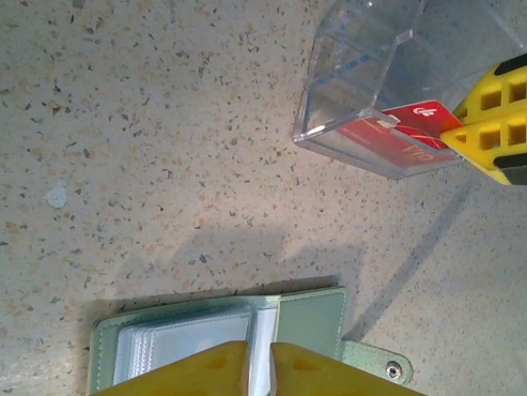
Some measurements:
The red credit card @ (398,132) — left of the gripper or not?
No.
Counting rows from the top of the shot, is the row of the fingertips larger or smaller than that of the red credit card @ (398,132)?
The row number is larger for the fingertips.
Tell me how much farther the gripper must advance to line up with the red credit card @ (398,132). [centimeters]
That'd be 14.6 cm.
